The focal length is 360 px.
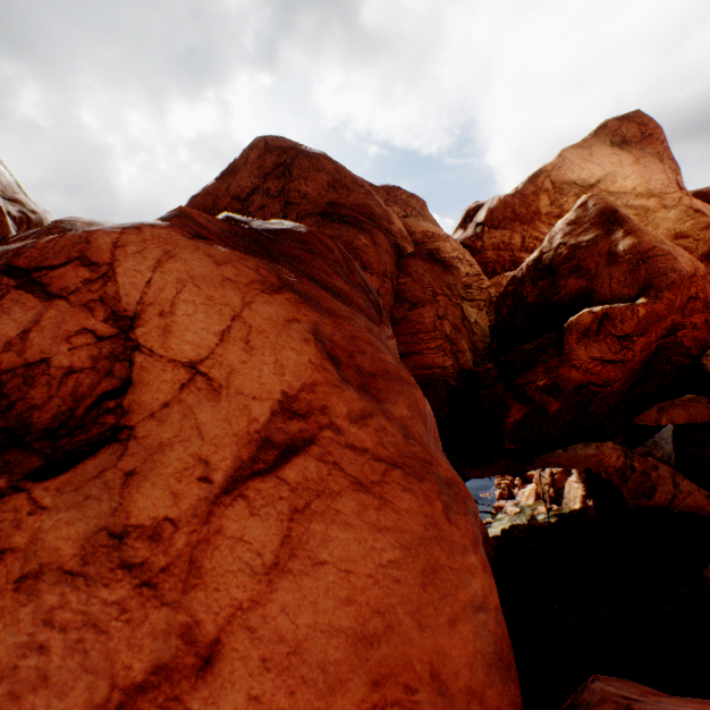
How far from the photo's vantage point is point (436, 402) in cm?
2235

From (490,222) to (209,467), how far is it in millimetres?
36180

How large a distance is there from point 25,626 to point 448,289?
24.6 m

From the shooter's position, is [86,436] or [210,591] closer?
[210,591]

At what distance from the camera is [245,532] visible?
5705mm

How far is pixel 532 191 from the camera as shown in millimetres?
31876

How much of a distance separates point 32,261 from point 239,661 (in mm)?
8926

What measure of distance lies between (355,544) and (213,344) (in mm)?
4834

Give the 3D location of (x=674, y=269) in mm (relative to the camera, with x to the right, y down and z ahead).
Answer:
(13960, -3761, 15913)

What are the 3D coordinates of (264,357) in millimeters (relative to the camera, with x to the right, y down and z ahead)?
(-1960, 56, 7844)

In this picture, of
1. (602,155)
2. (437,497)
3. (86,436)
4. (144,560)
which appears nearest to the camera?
(144,560)

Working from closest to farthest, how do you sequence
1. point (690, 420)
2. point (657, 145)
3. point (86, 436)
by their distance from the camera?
point (86, 436) < point (690, 420) < point (657, 145)

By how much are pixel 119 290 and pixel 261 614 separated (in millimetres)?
6719

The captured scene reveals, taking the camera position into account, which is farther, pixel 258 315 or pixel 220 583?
pixel 258 315

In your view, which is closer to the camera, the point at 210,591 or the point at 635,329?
the point at 210,591

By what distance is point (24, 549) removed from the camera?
475cm

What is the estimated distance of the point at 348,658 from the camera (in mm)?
5523

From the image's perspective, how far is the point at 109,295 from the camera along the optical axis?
7.61 metres

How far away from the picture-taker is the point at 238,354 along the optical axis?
305 inches

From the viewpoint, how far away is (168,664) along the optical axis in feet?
14.9

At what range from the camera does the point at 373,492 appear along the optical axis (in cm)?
726

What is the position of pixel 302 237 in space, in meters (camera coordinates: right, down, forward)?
(-1.90, -4.21, 12.93)

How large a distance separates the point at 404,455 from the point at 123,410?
5.87 metres
